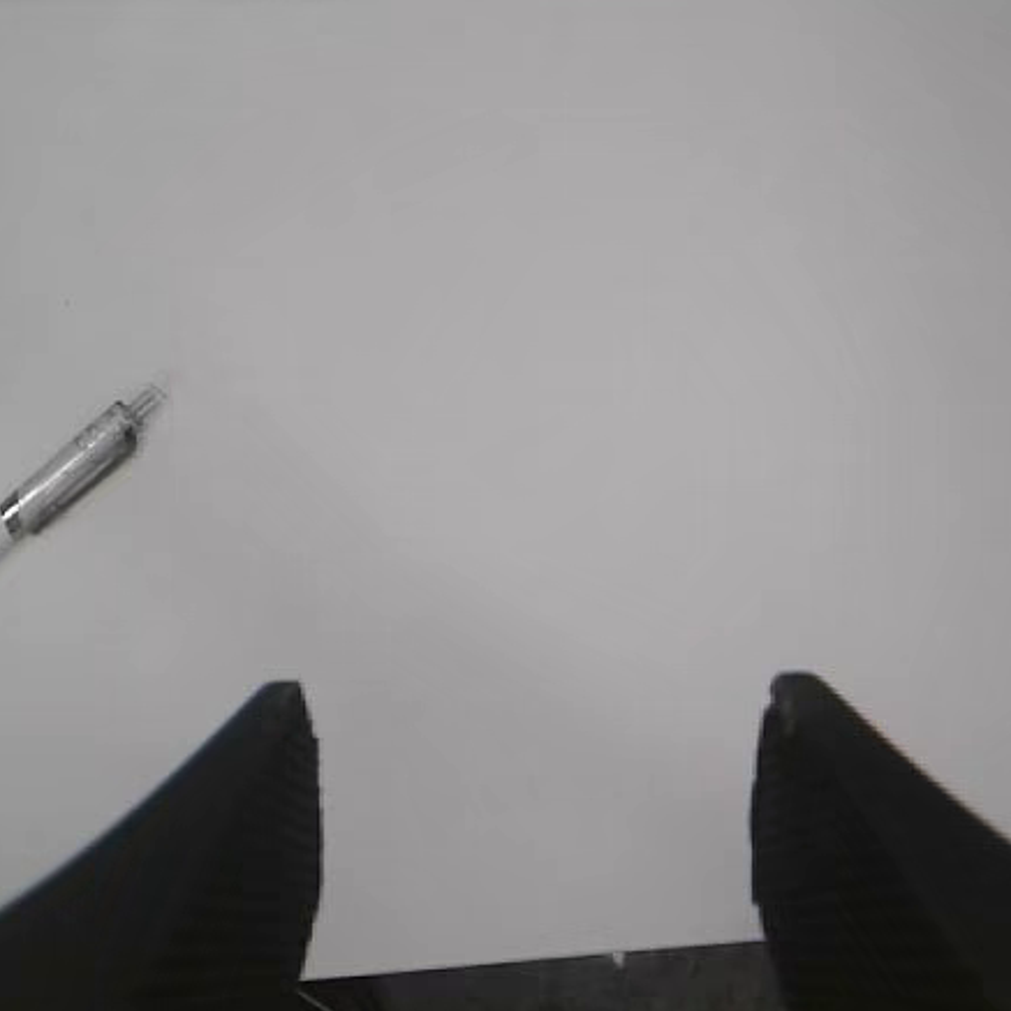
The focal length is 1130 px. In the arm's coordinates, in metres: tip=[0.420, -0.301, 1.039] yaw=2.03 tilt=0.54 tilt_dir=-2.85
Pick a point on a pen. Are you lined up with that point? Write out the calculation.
Pen: pixel (109, 436)
Spot straight below the gripper: (438, 630)
Gap right in the image ≈ -0.108 m
Gap up in the image ≈ 0.064 m
Image right, in the arm's axes = (cos(yaw), sin(yaw)) = (cos(2.03), sin(2.03)) = (-0.443, 0.896)
Image up, in the arm's axes = (-sin(yaw), cos(yaw)) = (-0.896, -0.443)
Move = gap right * image right + gap up * image up = -0.108 * (-0.443, 0.896) + 0.064 * (-0.896, -0.443) = (-0.010, -0.125) m
New position = tip + move = (0.420, -0.301) + (-0.010, -0.125) = (0.410, -0.426) m
Length of the move = sqrt((-0.010)^2 + (-0.125)^2) = 0.125 m
Lined up (within 0.02 m)? 0.125 >= 0.02, so no
